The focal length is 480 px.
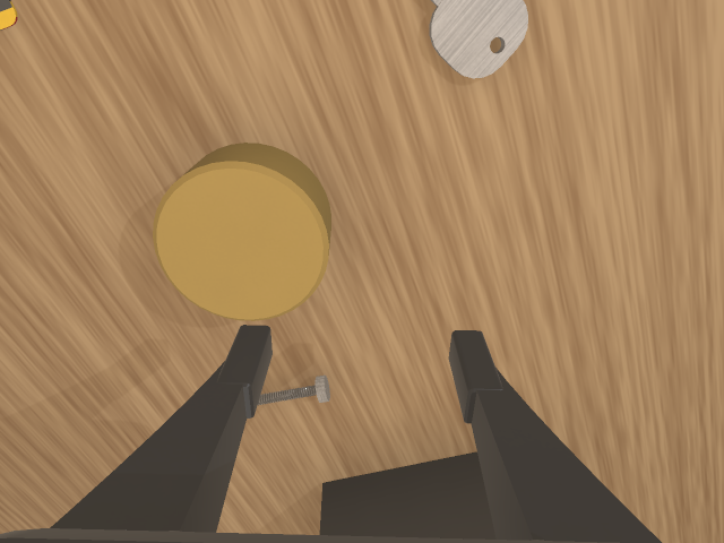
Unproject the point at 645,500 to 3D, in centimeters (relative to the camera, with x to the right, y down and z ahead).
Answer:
(12.8, 10.3, 21.6)

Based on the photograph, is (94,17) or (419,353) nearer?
(94,17)

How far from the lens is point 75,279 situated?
0.159 m

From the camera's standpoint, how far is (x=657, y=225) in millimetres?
155

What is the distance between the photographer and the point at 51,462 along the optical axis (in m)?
0.196

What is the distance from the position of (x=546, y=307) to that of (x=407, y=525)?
0.095 metres

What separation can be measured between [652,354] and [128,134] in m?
0.194

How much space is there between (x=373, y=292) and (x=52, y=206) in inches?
4.11

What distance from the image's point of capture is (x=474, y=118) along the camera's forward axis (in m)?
0.138

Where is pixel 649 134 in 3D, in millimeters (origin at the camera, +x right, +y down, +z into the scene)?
(85, -41, 142)

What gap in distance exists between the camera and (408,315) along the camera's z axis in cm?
16.8

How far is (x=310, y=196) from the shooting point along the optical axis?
126mm

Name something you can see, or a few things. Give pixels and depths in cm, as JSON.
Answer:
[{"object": "cylinder", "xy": [244, 232], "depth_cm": 12.6}, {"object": "bolt", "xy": [300, 391], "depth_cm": 17.5}]

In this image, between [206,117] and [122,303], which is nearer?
[206,117]

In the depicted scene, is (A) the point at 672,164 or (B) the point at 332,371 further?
(B) the point at 332,371

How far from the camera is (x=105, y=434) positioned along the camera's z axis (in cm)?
19.0

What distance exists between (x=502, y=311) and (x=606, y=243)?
4.0 centimetres

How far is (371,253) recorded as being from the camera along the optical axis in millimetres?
157
